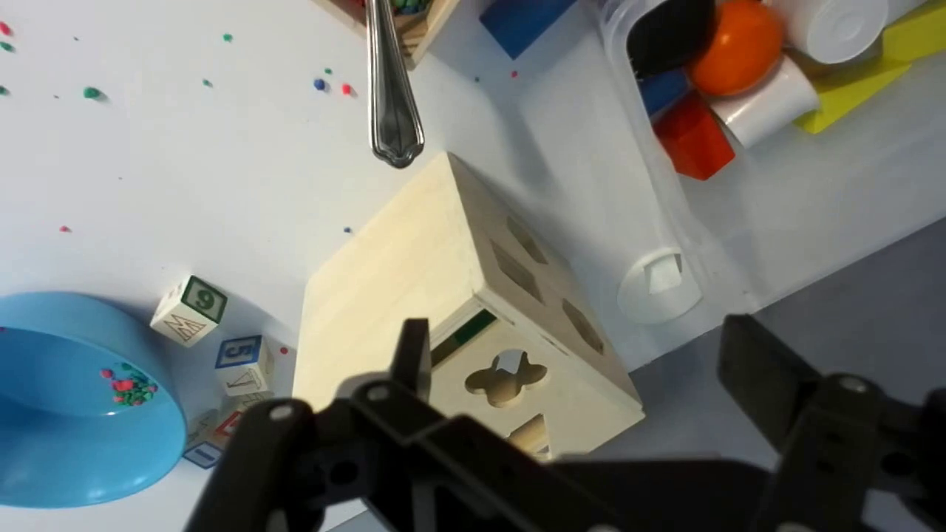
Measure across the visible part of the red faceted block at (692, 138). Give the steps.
Physical size ≈ 5.0 cm
Endpoints: (673, 104), (713, 174)
Size in pixels = √((713 − 673)² + (174 − 104)²) = 81 px
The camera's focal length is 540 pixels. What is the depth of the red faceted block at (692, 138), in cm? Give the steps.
Distance = focal length × physical size ÷ size in pixels = 540 × 5.0 ÷ 81 = 33.3 cm
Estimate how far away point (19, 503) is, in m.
0.371
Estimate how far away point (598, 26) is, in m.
0.313
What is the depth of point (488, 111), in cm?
33.3
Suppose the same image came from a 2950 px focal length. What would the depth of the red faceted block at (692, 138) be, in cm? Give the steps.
Distance = focal length × physical size ÷ size in pixels = 2950 × 5.0 ÷ 81 = 182.1 cm
